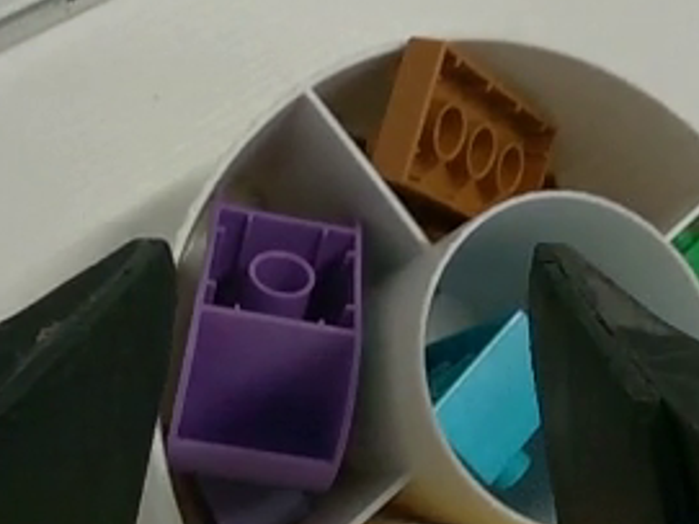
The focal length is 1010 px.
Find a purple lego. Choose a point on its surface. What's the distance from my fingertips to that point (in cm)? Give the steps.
Where the fingertips would meet: pixel (346, 264), depth ≈ 14.9 cm
Purple lego: pixel (266, 383), depth ≈ 18.3 cm
Ahead = object depth - fingertip depth = 18.3 - 14.9 = 3.4 cm
Right of the fingertips ≈ -1.6 cm
Down from the fingertips ≈ 2.5 cm
Distance = sqrt(ahead^2 + right^2 + down^2) = sqrt(3.4^2 + (-1.6)^2 + 2.5^2) = 4.5 cm
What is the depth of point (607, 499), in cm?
9.6
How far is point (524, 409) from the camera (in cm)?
20.1
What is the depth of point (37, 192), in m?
0.279
